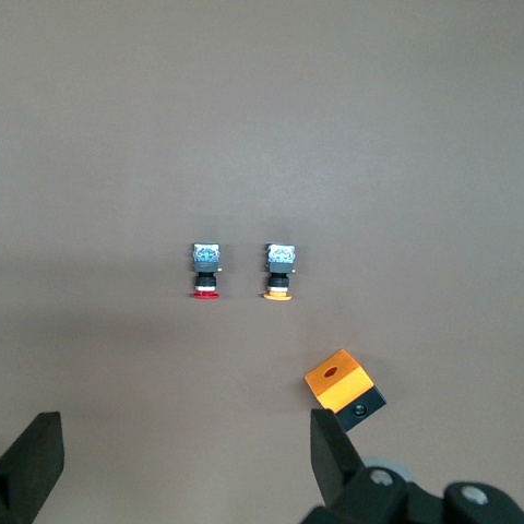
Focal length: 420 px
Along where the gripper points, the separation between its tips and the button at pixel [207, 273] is 426 millimeters.
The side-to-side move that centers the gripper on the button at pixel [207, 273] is 6 millimeters right.
